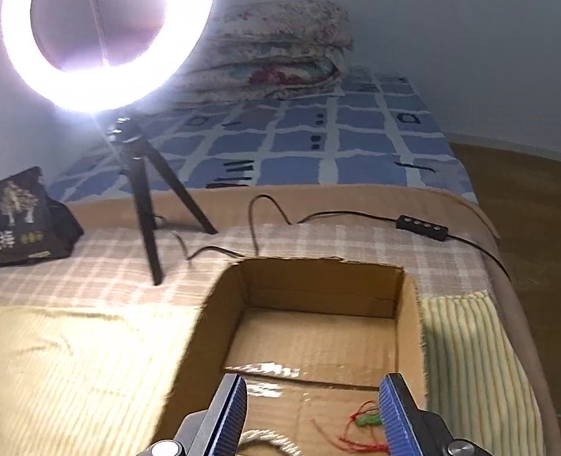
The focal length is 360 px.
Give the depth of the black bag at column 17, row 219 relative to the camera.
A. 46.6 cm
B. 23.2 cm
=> A
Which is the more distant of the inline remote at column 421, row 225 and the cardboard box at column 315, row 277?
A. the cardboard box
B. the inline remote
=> B
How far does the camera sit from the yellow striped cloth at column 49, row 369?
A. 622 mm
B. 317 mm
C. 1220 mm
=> B
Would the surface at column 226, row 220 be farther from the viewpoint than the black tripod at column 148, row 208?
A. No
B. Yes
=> B
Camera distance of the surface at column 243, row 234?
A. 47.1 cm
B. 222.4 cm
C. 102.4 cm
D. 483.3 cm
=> A
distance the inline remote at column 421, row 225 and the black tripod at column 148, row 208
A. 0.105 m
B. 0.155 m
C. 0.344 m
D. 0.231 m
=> C
